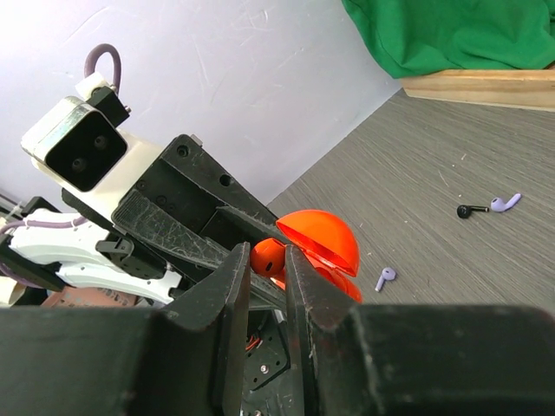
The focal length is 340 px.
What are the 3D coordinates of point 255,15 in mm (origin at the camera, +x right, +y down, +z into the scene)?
(-30, -342, 587)

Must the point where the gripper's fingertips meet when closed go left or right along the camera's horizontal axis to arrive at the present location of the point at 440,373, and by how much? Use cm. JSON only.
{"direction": "right", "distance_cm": 1.7}

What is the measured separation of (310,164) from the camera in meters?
0.763

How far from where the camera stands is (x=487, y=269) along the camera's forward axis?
1.161 ft

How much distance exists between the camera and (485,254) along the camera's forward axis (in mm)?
365

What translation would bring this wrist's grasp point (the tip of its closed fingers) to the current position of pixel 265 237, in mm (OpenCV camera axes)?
(-2, -3, 49)

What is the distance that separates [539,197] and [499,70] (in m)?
0.186

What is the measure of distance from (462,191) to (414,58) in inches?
9.25

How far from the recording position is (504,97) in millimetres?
452

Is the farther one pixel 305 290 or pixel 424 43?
pixel 424 43

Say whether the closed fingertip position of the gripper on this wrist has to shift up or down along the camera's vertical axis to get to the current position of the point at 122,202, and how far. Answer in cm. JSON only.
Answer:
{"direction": "up", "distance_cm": 2.3}

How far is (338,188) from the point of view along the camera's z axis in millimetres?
592

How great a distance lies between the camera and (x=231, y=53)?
61.1 centimetres

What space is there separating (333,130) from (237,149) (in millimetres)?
210

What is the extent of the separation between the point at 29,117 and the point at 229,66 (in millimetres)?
360

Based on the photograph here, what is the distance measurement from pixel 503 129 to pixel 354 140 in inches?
9.93

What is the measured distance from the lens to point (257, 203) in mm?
199

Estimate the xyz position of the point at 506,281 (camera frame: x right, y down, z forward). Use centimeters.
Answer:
(23.4, 6.9, 33.6)

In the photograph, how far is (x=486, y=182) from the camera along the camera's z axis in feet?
1.363

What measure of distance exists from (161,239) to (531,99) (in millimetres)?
476

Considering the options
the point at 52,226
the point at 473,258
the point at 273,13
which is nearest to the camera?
the point at 473,258

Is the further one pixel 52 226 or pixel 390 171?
pixel 390 171

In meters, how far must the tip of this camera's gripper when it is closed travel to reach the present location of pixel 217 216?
0.086

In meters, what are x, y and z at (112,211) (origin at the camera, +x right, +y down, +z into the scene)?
(-0.101, -0.001, 0.214)

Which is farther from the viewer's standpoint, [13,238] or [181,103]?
[181,103]

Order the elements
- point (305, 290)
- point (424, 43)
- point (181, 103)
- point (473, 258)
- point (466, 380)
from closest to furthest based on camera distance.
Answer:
point (466, 380) < point (305, 290) < point (473, 258) < point (424, 43) < point (181, 103)

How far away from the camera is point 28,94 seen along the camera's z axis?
1.857 feet
